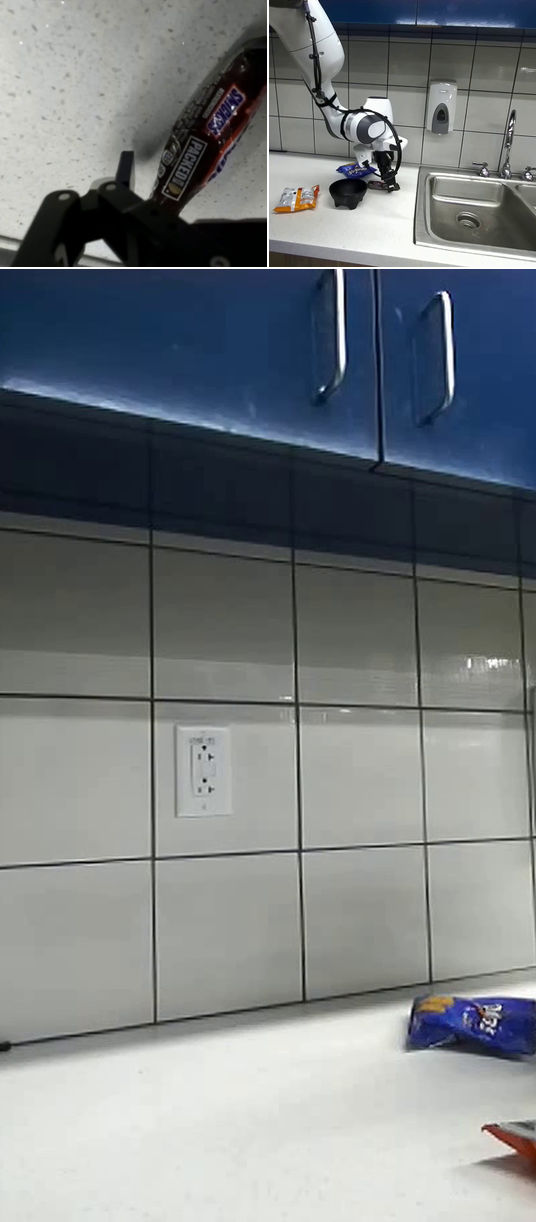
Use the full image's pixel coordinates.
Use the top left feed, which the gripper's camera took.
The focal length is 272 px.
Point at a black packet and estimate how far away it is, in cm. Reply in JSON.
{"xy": [205, 131], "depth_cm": 13.2}
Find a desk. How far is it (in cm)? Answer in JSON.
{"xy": [5, 111], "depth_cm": 13.8}
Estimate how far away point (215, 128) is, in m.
0.131
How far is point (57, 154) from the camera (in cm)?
15.4
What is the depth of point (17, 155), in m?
0.151
